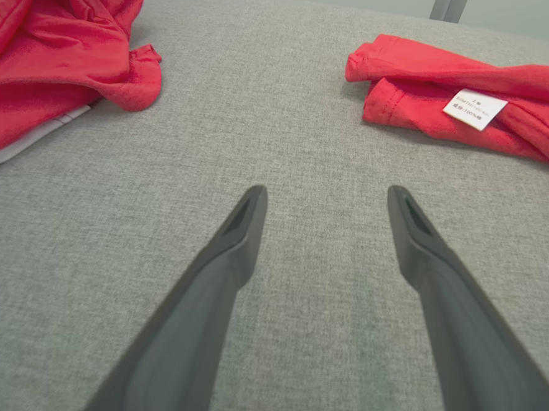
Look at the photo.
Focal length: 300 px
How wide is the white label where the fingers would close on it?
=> 1.0 inches
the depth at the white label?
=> 6.9 inches
